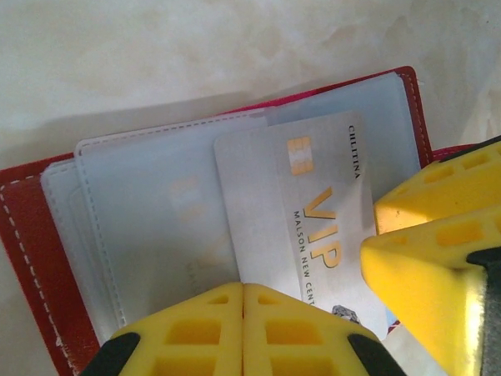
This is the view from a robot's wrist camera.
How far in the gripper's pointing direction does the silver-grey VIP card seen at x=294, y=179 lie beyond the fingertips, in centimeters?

Along where the gripper points, the separation between its tips and the silver-grey VIP card seen at x=294, y=179 is 2.2 centimeters.

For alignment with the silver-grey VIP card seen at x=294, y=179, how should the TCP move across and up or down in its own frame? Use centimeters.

The in-plane displacement from the gripper axis to the silver-grey VIP card seen at x=294, y=179 amounts to 1.6 centimeters to the right and 2.8 centimeters up.

